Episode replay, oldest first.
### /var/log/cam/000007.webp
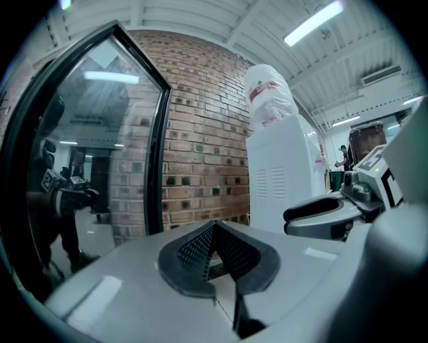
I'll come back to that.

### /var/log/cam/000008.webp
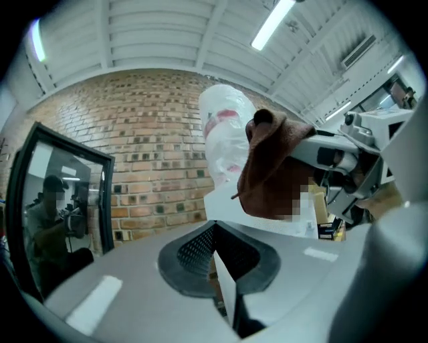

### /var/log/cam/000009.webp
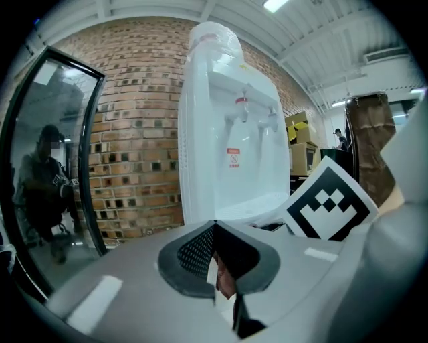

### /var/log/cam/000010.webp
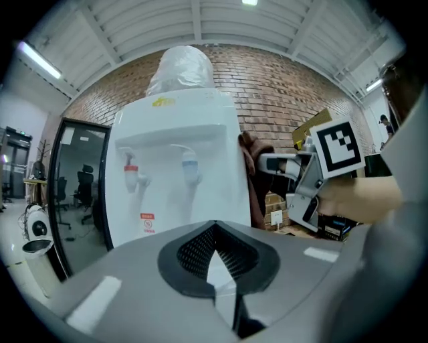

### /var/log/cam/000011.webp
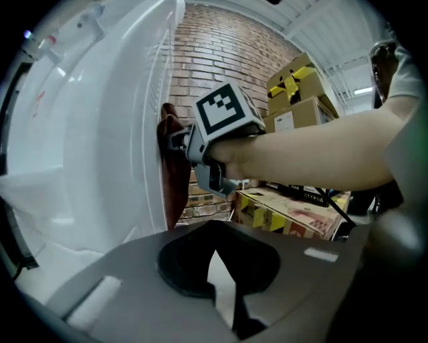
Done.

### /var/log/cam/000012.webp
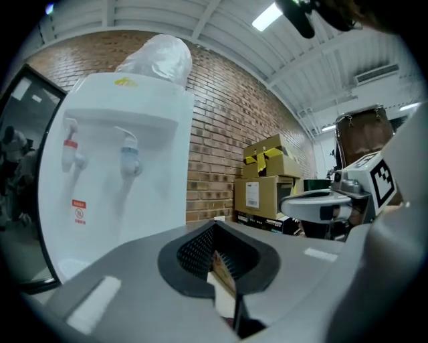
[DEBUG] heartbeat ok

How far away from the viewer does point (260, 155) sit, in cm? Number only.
56.9
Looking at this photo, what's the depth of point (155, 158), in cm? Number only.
17.3
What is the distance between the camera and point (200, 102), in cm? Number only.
70.0
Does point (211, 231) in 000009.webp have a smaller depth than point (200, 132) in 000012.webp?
yes
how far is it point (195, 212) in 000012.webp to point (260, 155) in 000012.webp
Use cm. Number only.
52.3
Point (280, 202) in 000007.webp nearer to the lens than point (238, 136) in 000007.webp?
yes
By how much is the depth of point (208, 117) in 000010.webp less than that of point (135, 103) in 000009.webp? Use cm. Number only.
24.8
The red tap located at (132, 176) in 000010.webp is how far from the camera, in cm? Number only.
14.2
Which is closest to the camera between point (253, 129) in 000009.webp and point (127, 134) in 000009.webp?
point (253, 129) in 000009.webp
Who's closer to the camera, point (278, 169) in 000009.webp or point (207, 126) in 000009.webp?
point (207, 126) in 000009.webp
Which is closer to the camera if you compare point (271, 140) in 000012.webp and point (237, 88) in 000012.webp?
point (271, 140) in 000012.webp
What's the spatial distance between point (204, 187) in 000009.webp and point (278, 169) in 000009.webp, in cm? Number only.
24.7
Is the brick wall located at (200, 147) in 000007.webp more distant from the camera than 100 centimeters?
no
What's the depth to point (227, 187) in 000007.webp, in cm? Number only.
58.9
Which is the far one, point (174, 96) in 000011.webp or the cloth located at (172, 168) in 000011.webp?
point (174, 96) in 000011.webp
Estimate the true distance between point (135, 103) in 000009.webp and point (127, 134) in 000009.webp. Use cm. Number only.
18.5
